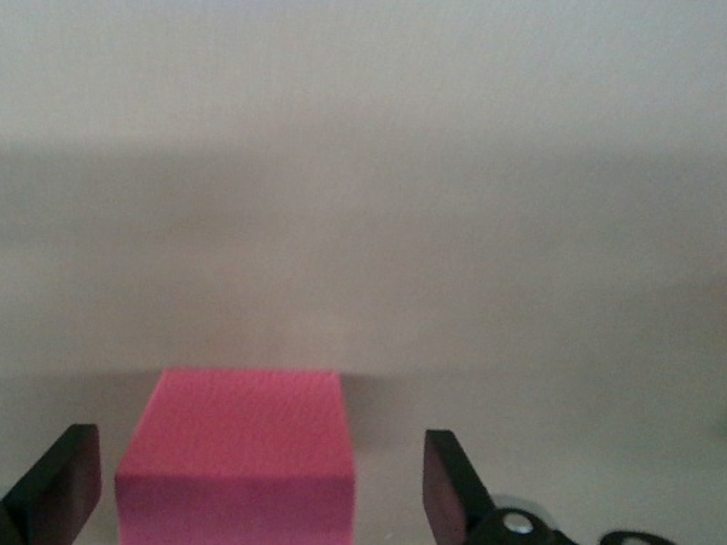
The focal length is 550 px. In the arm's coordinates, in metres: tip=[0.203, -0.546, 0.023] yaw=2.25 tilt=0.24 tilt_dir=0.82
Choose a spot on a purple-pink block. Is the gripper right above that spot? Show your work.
Purple-pink block: pixel (236, 463)
Where the gripper would land: (262, 456)
Gap right in the image ≈ -0.004 m
Gap up in the image ≈ 0.020 m
Image right, in the arm's axes = (cos(yaw), sin(yaw)) = (cos(2.25), sin(2.25)) = (-0.628, 0.778)
Image up, in the arm's axes = (-sin(yaw), cos(yaw)) = (-0.778, -0.628)
Move = gap right × image right + gap up × image up = -0.004 × (-0.628, 0.778) + 0.020 × (-0.778, -0.628) = (-0.013, -0.016) m
Target = tip + move = (0.203, -0.546) + (-0.013, -0.016) = (0.190, -0.562) m
Distance to move = √((-0.013)² + (-0.016)²) = 0.021 m
Lined up (within 0.02 m)? 0.021 ≥ 0.02, so no
